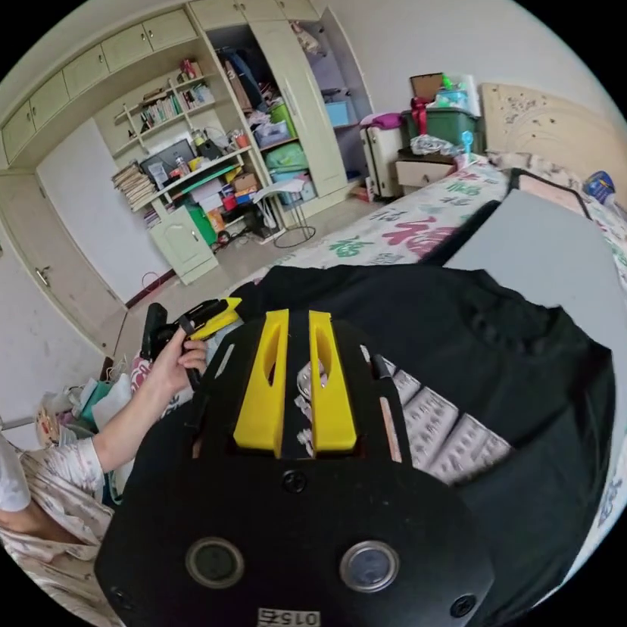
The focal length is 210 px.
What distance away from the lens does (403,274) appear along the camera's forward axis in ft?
1.55

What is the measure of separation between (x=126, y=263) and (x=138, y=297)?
64.2 cm

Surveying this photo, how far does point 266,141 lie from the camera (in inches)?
86.01

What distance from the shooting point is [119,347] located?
6.975 ft

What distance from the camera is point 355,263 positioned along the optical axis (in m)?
0.62

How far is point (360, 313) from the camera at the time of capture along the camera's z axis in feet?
1.40

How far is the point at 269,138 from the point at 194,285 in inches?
86.55

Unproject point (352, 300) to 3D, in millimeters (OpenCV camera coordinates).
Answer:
(86, -29, 462)

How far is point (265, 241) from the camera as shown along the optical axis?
2827 millimetres

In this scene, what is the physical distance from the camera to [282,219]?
2.82 meters

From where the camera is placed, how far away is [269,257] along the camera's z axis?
2.50 metres

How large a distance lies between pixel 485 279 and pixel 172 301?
3.13 metres

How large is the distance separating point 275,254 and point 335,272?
2.10 metres

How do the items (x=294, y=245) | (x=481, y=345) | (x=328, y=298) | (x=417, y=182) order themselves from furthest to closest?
(x=294, y=245) → (x=417, y=182) → (x=328, y=298) → (x=481, y=345)

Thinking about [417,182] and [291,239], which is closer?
[417,182]

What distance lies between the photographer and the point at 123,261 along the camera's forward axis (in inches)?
97.57

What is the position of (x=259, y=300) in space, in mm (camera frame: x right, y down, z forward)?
(-142, -35, 545)

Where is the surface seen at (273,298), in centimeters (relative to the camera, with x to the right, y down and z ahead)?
(-10.6, -4.0, 55.9)

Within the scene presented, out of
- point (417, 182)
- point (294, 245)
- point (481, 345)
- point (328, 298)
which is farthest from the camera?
point (294, 245)

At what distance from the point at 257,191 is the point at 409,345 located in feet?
9.50

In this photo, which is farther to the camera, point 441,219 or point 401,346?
point 441,219

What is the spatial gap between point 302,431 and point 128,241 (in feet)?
12.28

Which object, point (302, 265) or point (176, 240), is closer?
point (302, 265)
